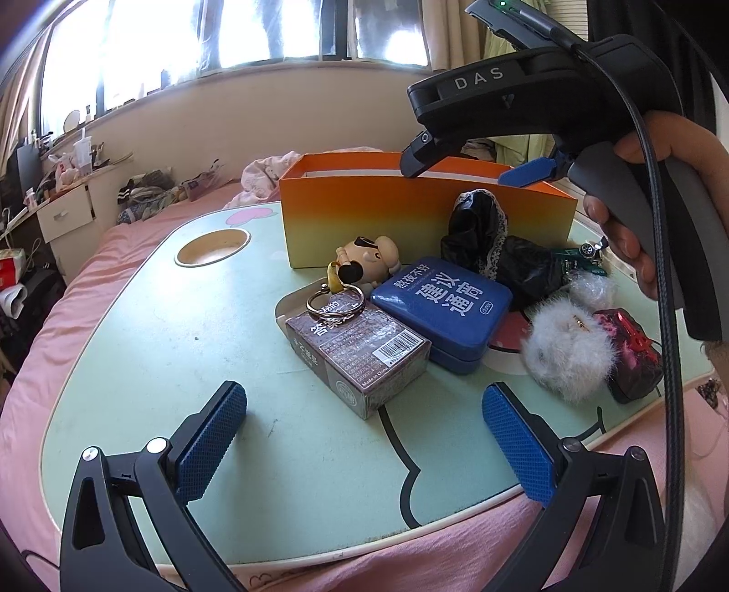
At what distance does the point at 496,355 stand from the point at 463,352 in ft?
0.116

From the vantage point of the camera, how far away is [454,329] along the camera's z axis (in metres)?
0.119

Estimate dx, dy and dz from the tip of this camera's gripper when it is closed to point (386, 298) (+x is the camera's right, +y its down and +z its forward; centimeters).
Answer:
(1.3, -3.8, 0.4)

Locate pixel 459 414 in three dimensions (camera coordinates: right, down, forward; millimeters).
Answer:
(42, 46, 108)

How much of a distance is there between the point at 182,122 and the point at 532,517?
150.5 cm

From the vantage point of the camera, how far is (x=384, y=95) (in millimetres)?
1062

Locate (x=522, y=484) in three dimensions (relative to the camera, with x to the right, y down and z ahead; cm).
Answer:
(5.2, 5.7, 6.5)

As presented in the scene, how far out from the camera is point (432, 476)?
0.286 feet

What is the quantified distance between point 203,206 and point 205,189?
0.612 feet

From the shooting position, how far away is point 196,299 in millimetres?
170

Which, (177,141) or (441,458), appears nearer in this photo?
(441,458)

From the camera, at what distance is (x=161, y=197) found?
942mm

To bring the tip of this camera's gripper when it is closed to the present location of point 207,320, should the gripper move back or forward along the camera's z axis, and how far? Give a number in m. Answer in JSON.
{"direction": "forward", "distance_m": 0.022}

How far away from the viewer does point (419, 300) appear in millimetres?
133

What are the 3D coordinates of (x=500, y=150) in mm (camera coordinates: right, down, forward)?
(628, -699, 1011)

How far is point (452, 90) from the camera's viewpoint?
84 mm

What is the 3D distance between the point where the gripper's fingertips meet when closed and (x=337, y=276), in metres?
0.053

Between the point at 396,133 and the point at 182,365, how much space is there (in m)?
1.403

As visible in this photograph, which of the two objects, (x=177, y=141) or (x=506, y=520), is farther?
(x=177, y=141)

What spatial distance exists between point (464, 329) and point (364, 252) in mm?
67

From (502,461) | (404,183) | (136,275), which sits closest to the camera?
(502,461)

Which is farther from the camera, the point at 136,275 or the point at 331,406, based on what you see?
the point at 136,275

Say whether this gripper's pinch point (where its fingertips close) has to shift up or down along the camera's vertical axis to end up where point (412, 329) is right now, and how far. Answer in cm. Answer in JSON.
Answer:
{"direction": "up", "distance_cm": 2.5}

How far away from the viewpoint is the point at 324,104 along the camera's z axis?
1.036 m

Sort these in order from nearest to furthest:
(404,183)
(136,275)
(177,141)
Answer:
(404,183) → (136,275) → (177,141)

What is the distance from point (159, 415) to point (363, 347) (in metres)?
0.101

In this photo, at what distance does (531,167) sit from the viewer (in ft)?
0.548
